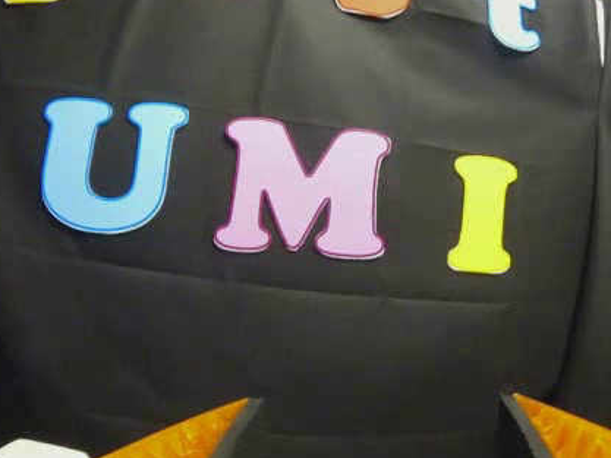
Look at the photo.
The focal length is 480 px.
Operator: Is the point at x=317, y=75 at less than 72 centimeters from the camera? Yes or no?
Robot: No.
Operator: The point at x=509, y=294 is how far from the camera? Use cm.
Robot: 102.5 centimeters.
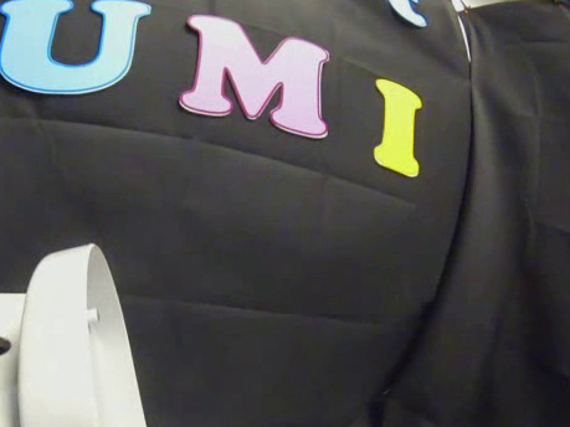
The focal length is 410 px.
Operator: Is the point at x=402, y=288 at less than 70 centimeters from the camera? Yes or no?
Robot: No.
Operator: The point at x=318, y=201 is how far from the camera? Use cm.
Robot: 97.1 centimeters.
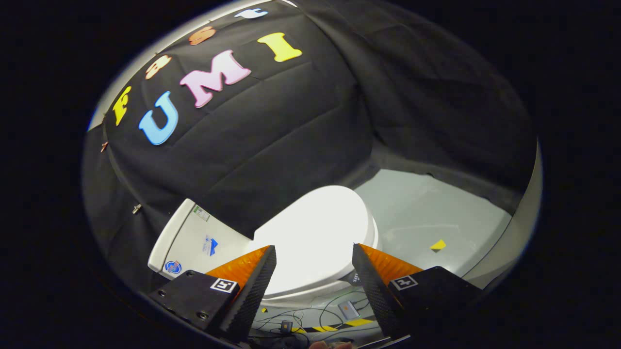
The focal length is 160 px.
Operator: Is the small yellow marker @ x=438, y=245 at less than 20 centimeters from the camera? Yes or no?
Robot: No.
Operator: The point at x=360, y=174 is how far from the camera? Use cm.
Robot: 111.5 centimeters.
